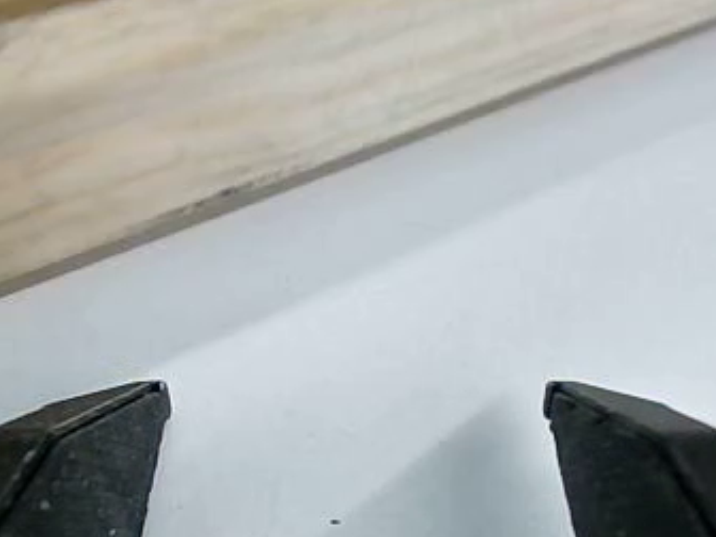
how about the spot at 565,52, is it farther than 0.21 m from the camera no
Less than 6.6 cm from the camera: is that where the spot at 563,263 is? no
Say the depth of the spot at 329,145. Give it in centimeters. about 13.0 cm
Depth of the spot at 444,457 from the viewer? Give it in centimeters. about 10.5 cm
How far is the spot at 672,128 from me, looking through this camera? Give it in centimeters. about 16.2 cm
